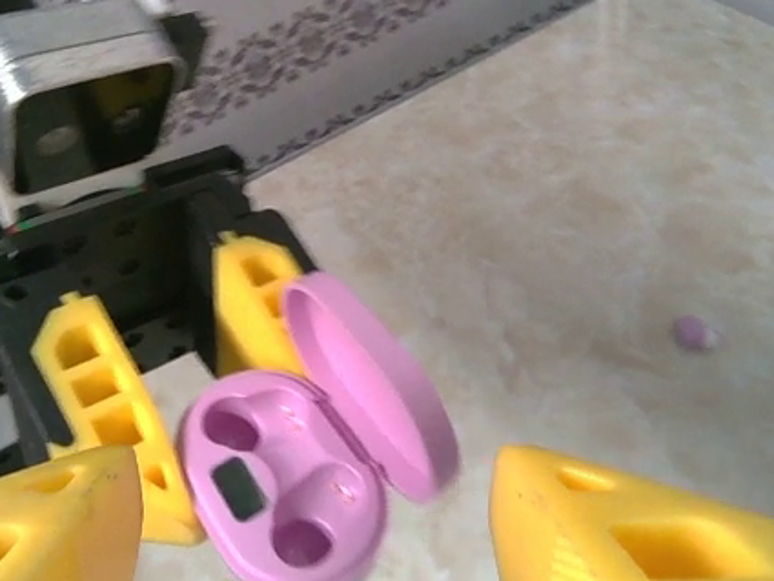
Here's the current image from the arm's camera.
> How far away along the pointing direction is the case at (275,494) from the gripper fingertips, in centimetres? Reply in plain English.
Looking down the gripper's axis, the fingertips are behind the case at (275,494) by 4.8 centimetres.
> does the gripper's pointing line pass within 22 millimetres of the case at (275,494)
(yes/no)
no
